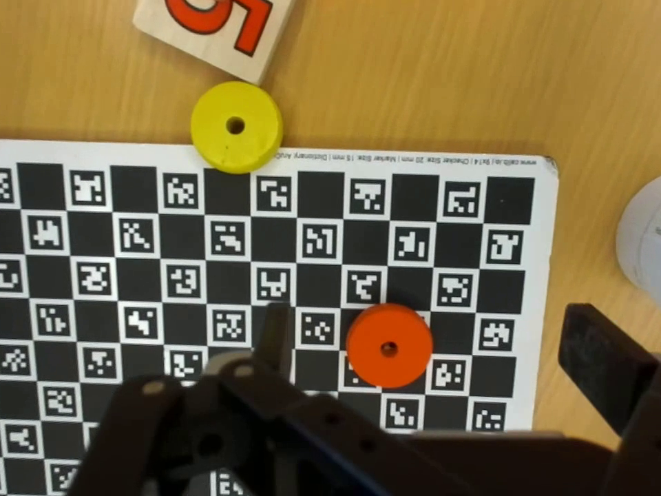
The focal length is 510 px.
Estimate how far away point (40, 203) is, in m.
0.218
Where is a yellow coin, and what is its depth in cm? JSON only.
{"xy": [237, 116], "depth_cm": 20.2}
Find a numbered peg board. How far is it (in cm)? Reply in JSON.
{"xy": [225, 32], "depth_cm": 19.6}
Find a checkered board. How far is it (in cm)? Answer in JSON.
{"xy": [97, 259], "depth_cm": 22.2}
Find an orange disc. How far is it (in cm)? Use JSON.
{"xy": [390, 336], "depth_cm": 21.6}
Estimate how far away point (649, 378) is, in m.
0.122
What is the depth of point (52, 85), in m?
0.213
